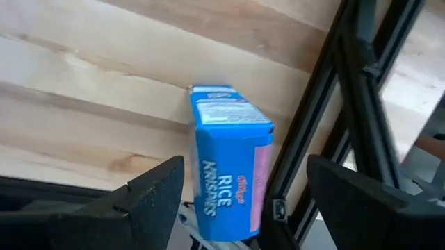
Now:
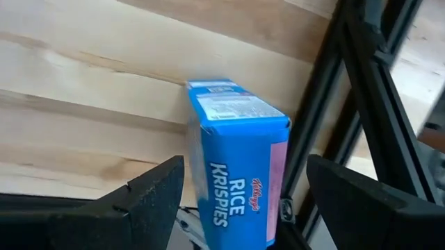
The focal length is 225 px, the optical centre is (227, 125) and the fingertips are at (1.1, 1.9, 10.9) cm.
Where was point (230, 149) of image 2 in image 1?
[220, 149]
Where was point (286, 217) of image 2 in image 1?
[279, 217]
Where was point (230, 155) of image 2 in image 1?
[219, 154]
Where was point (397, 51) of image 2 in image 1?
[391, 64]
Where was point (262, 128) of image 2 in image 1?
[248, 132]
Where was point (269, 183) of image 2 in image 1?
[253, 180]
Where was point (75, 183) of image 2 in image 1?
[87, 174]
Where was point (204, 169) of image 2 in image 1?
[198, 165]
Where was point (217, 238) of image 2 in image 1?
[207, 226]
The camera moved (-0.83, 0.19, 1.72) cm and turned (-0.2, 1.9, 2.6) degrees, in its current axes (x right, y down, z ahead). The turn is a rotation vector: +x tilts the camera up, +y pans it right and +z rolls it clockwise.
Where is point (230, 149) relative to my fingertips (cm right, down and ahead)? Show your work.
Same point in image 1: (220, 149)
Lens distortion: small
With the camera's turn undone = (220, 149) rotated by (0.2, -1.9, -2.6) degrees = (214, 149)
Disparity in x = 214 - 230 = -16 px
Pixels from centre = 214 - 227 = -13 px
Depth = (focal length * move right - pixels from centre * move ahead) / disparity = (225 * (-0.83) - (-13) * 1.72) / (-16) = (-186.75 - (-22.36)) / (-16) = -164.39 / (-16) = 10.3 cm
Right of the camera = (x - centre x) * depth / focal length = (230 - 227) * 10.3 / 225 = 0.1 cm
Down from the camera = (y - centre y) * depth / focal length = (149 - 125) * 10.3 / 225 = 1.1 cm
From the fingertips = (right, down, depth) - fingertips = (0.1, 1.1, 10.3) - (1.1, 1.9, 10.9) = (-1.0, -0.8, -0.6) cm
Between the fingers? yes
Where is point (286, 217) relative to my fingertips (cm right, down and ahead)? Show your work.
Same point in image 1: (279, 217)
Lens distortion: small
With the camera's turn undone = (279, 217) rotated by (0.2, -1.9, -2.6) degrees = (275, 213)
Disparity in x = 275 - 286 = -11 px
Pixels from centre = 275 - 227 = 48 px
Depth = (focal length * move right - pixels from centre * move ahead) / disparity = (225 * (-0.83) - 48 * 1.72) / (-11) = (-186.75 - 82.56) / (-11) = -269.31 / (-11) = 24.5 cm
Right of the camera ~ 6.5 cm
Down from the camera ~ 10.2 cm
From the fingertips = (right, down, depth) - fingertips = (6.5, 10.2, 24.5) - (1.1, 1.9, 10.9) = (5.4, 8.3, 13.6) cm
Between the fingers? no
